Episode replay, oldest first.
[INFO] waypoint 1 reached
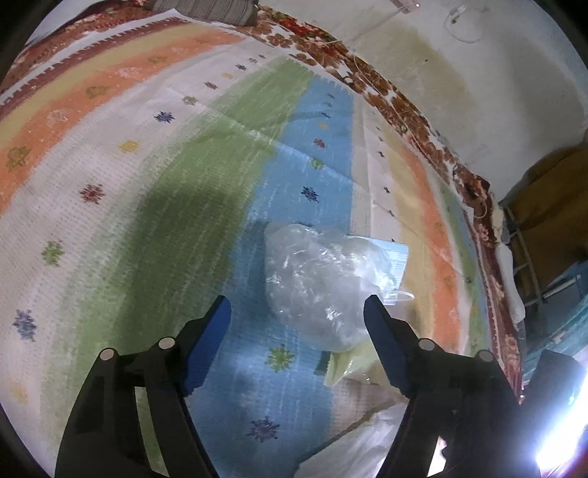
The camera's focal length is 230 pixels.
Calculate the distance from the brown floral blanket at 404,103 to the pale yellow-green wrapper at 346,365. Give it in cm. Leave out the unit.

95.7

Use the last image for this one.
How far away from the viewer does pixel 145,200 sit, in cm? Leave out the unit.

14.8

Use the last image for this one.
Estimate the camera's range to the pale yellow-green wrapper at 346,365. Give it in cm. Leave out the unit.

15.4

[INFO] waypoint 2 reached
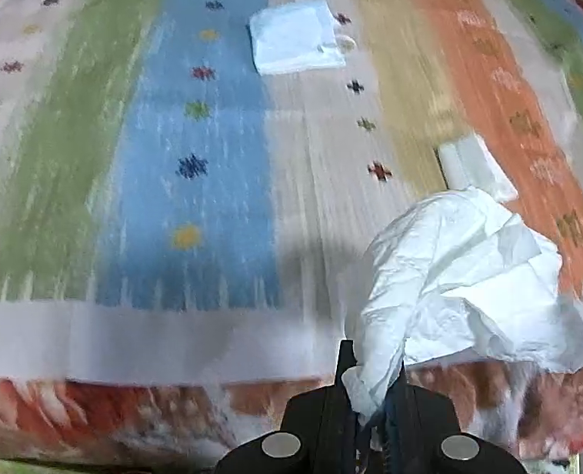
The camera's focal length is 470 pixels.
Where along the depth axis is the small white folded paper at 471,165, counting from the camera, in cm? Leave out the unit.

37.2

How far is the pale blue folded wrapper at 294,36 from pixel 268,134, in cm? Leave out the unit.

12.5

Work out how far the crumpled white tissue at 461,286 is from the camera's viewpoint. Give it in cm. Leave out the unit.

12.5

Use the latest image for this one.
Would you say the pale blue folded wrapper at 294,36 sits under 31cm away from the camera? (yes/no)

No.

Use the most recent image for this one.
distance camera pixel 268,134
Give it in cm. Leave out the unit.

37.0

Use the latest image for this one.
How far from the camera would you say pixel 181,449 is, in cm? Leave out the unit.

27.8

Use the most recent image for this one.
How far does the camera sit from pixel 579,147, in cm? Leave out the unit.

45.4

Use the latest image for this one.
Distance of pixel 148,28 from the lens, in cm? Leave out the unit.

42.5

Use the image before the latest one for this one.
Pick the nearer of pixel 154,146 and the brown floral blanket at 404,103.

pixel 154,146

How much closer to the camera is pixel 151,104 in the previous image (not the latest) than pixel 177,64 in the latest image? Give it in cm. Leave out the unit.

21.8

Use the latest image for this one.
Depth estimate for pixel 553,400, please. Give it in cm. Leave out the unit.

31.6

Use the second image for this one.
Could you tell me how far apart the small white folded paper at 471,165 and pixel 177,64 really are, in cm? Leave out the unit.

27.5

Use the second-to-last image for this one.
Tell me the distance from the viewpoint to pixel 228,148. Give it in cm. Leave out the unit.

21.7

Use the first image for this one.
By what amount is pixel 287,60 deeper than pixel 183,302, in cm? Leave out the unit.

30.5

